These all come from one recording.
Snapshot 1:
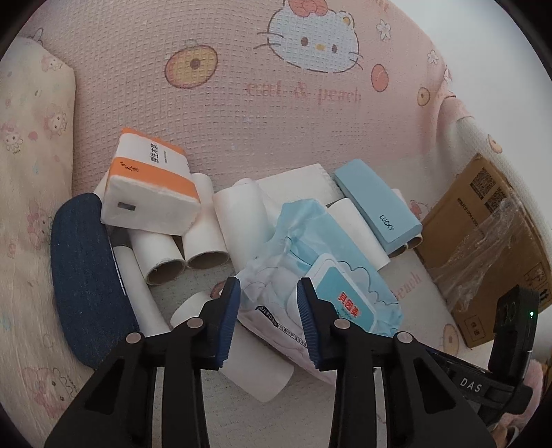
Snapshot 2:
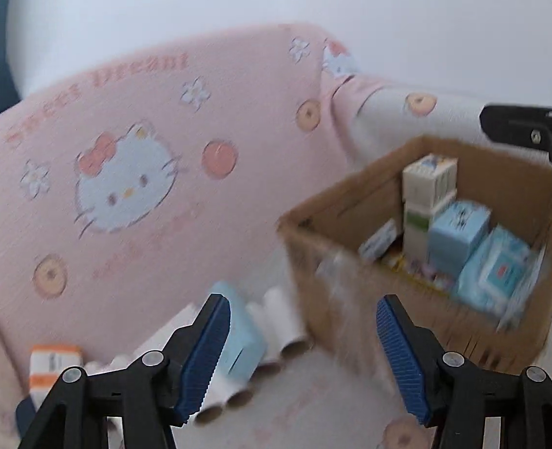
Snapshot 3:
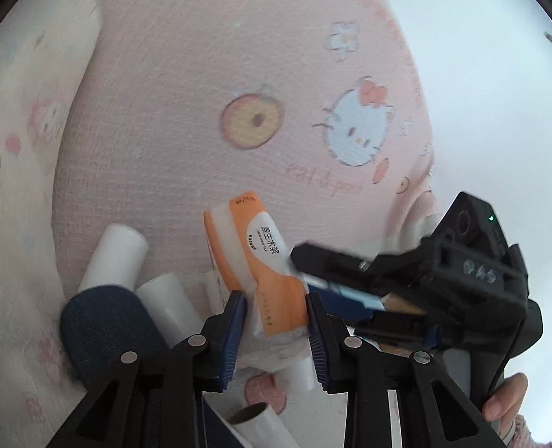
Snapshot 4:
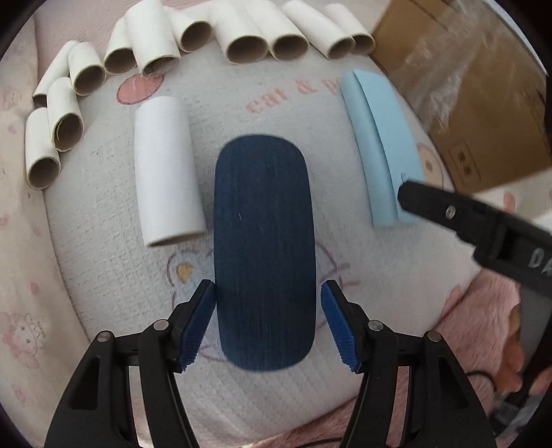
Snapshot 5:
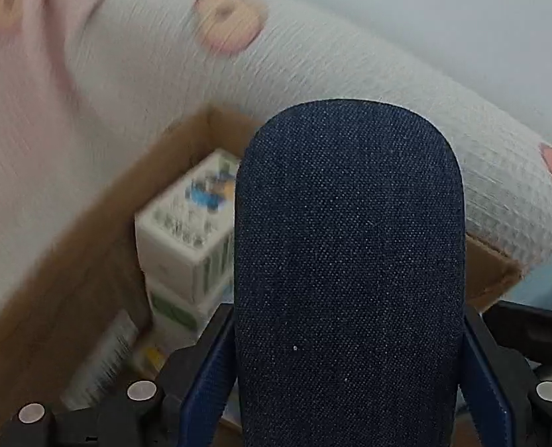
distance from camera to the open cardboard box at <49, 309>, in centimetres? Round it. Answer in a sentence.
The camera is 18 centimeters from the open cardboard box at <49, 309>.

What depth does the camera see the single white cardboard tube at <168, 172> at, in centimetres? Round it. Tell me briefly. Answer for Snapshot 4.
Somewhere near 11 centimeters.

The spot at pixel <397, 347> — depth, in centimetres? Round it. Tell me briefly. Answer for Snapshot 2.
About 9 centimeters.

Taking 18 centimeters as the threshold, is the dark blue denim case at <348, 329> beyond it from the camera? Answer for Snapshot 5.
no

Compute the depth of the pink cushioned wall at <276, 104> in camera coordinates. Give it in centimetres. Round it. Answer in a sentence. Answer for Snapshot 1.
The depth is 27 centimeters.

